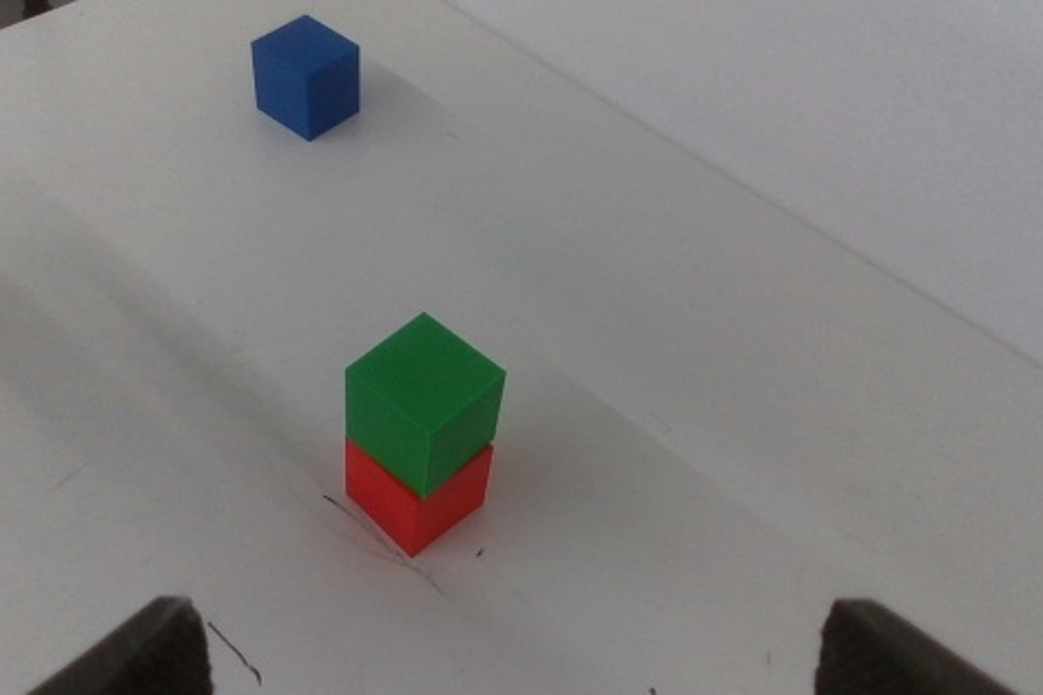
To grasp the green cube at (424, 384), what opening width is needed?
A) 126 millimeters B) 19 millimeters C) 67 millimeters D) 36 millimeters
C) 67 millimeters
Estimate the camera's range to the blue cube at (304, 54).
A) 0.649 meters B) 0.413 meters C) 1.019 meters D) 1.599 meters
A) 0.649 meters
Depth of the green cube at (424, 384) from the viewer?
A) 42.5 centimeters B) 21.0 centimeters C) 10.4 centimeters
A) 42.5 centimeters
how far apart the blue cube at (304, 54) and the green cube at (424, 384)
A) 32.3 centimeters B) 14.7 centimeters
A) 32.3 centimeters
